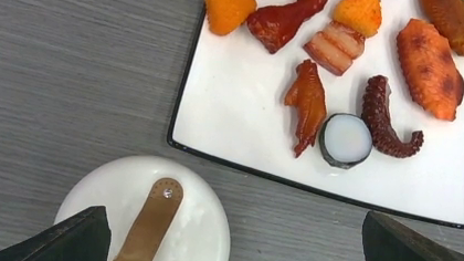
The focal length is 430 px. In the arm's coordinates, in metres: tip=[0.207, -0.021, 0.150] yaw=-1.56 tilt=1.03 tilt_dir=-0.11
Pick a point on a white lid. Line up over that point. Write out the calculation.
White lid: pixel (186, 256)
Going straight down, the gripper lands at: (198, 222)
Error right in the picture ≈ -0.007 m
Error up in the picture ≈ -0.021 m
Picture right, in the arm's axes = (cos(yaw), sin(yaw)) = (cos(-1.56), sin(-1.56)) = (0.011, -1.000)
Picture up, in the arm's axes = (-sin(yaw), cos(yaw)) = (1.000, 0.011)
Move = error right * picture right + error up * picture up = -0.007 * (0.011, -1.000) + (-0.021) * (1.000, 0.011) = (-0.021, 0.007) m
Goal = tip + move = (0.207, -0.021) + (-0.021, 0.007) = (0.186, -0.014) m
Distance to move = sqrt((-0.021)^2 + 0.007^2) = 0.022 m
Lined up before the move (within 0.02 m)? 0.022 >= 0.02, so no
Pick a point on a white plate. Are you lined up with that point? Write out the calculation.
White plate: pixel (252, 112)
Going straight down, the gripper lands at: (198, 222)
Error right in the picture ≈ 0.035 m
Error up in the picture ≈ 0.072 m
Picture right, in the arm's axes = (cos(yaw), sin(yaw)) = (cos(-1.56), sin(-1.56)) = (0.011, -1.000)
Picture up, in the arm's axes = (-sin(yaw), cos(yaw)) = (1.000, 0.011)
Move = error right * picture right + error up * picture up = 0.035 * (0.011, -1.000) + 0.072 * (1.000, 0.011) = (0.072, -0.034) m
Goal = tip + move = (0.207, -0.021) + (0.072, -0.034) = (0.279, -0.055) m
Distance to move = sqrt(0.072^2 + (-0.034)^2) = 0.080 m
Lined up (within 0.02 m)? 0.080 >= 0.02, so no
